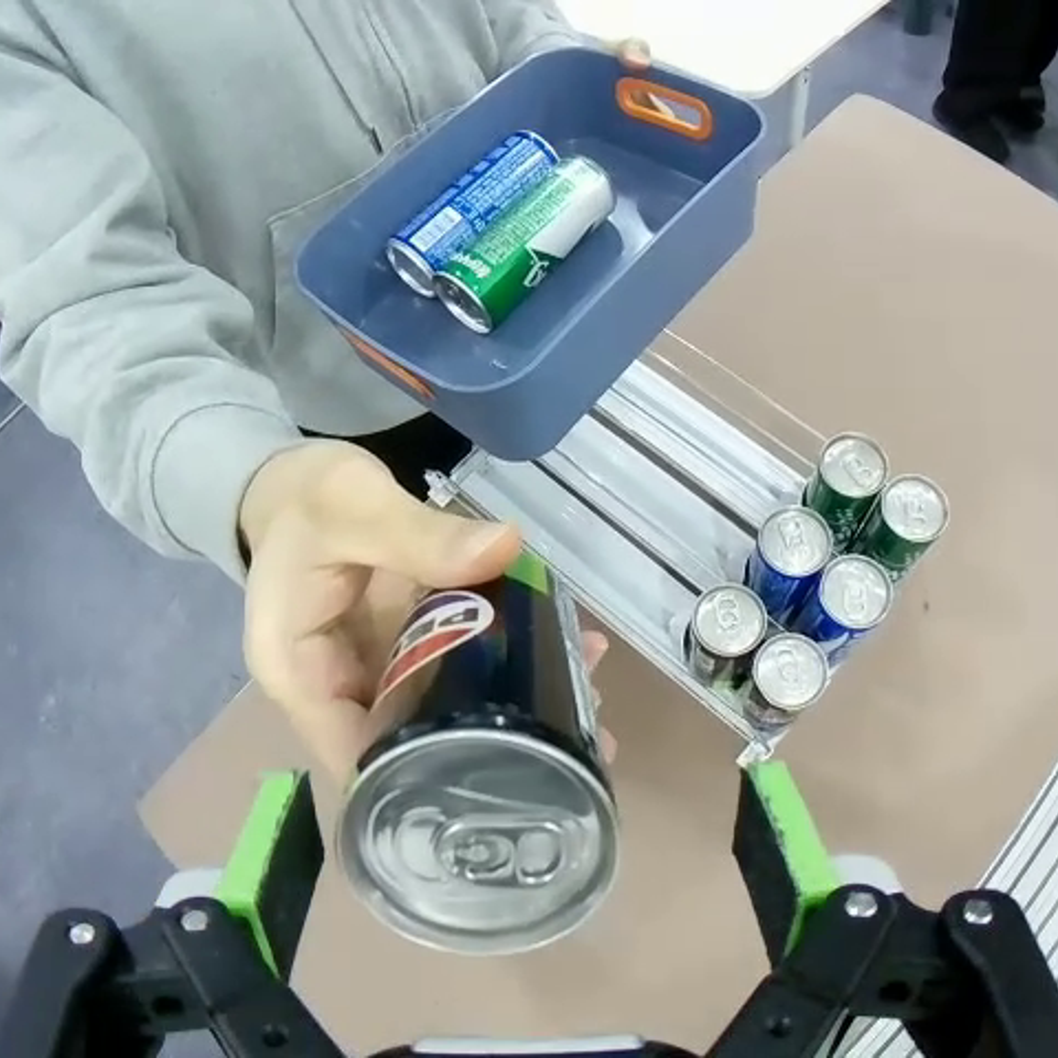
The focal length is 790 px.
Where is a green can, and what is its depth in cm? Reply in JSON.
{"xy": [490, 276], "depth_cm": 47.1}
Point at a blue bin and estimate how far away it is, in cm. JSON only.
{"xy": [675, 142], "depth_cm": 50.9}
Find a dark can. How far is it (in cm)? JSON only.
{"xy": [479, 832], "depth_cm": 15.5}
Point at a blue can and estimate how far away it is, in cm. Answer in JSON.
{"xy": [519, 164], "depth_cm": 50.2}
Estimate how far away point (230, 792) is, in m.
0.66
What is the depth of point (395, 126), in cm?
53.6
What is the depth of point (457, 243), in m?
0.49
